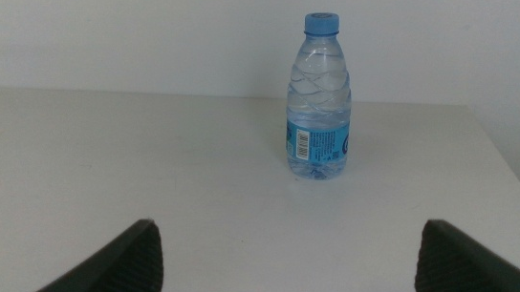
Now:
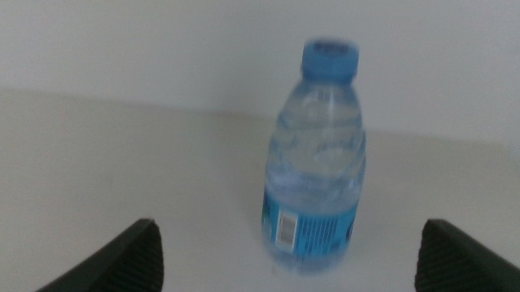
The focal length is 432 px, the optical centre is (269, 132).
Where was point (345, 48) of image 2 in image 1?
[331, 14]
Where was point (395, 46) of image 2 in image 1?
[376, 34]
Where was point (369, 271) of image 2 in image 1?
[362, 176]
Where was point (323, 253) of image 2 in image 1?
[328, 159]
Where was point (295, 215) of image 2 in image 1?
[307, 131]
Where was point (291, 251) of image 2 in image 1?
[306, 158]
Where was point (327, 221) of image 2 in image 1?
[328, 134]
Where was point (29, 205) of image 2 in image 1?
[125, 153]
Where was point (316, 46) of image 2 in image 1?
[312, 15]
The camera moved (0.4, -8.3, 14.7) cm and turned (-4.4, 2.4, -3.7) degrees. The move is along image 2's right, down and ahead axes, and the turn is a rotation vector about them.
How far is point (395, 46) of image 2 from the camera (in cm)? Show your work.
Match in image 1: (376, 34)
Lens distortion: small
Corrected for the turn = (376, 34) rotated by (4.4, -2.4, 3.7) degrees = (366, 6)
Shift in y = 6 - 46 = -40 px
Pixels from centre = 6 - 132 = -126 px
Depth = (focal length * move down - pixels from centre * move ahead) / shift = (432 * (-8.3) - (-126) * 14.7) / (-40) = (-3585.6 - (-1852.2)) / (-40) = -1733.4 / (-40) = 43.3 cm
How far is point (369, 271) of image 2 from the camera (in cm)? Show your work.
Match in image 1: (362, 176)
Lens distortion: small
Corrected for the turn = (362, 176) rotated by (4.4, -2.4, 3.7) degrees = (341, 148)
Shift in y = 148 - 271 = -123 px
Pixels from centre = 148 - 132 = 16 px
Depth = (focal length * move down - pixels from centre * move ahead) / shift = (432 * (-8.3) - 16 * 14.7) / (-123) = (-3585.6 - 235.2) / (-123) = -3820.8 / (-123) = 31.1 cm
